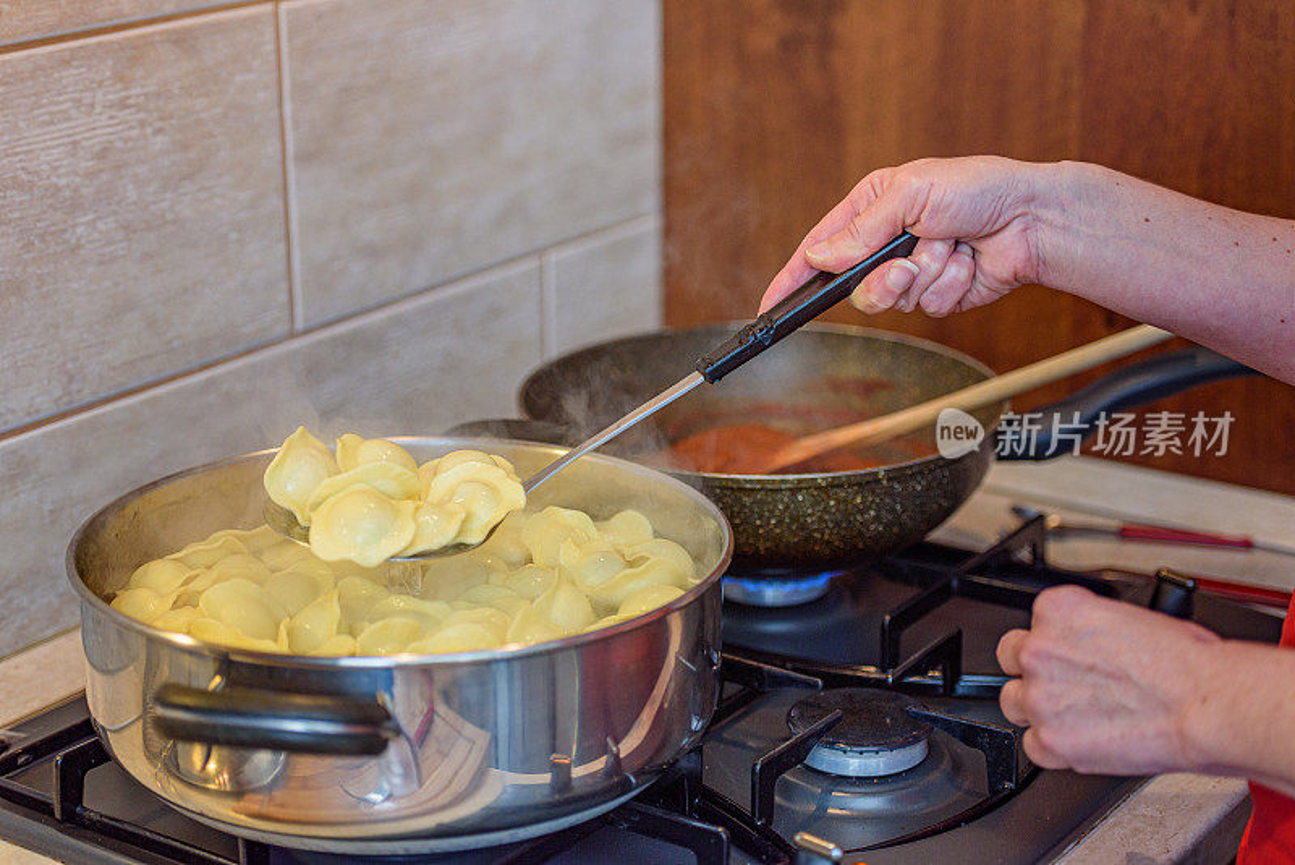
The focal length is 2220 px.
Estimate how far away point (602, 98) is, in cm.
146.7
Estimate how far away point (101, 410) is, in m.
1.159
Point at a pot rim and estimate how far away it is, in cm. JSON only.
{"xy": [405, 660], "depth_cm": 84.1}
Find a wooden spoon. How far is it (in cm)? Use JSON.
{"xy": [968, 396], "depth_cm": 119.8}
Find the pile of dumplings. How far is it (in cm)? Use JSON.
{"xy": [447, 600], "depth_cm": 98.0}
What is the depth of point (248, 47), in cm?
119.6
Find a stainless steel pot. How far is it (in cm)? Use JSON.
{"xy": [399, 707], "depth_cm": 84.8}
